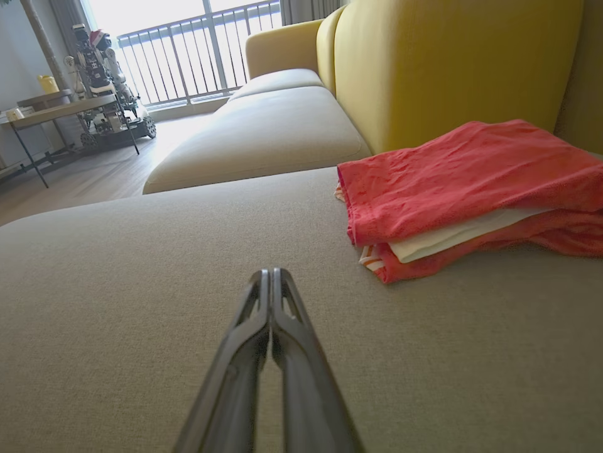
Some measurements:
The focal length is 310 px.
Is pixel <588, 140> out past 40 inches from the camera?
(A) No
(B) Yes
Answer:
(A)
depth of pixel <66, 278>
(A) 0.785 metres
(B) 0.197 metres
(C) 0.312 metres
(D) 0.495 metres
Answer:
(C)
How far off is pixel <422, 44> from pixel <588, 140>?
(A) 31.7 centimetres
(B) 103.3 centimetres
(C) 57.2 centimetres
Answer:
(A)
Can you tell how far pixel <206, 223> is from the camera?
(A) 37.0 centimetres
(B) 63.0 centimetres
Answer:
(A)
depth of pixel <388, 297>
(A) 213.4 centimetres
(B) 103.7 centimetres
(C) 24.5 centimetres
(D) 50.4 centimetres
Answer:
(C)
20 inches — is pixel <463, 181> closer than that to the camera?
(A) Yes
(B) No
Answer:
(A)
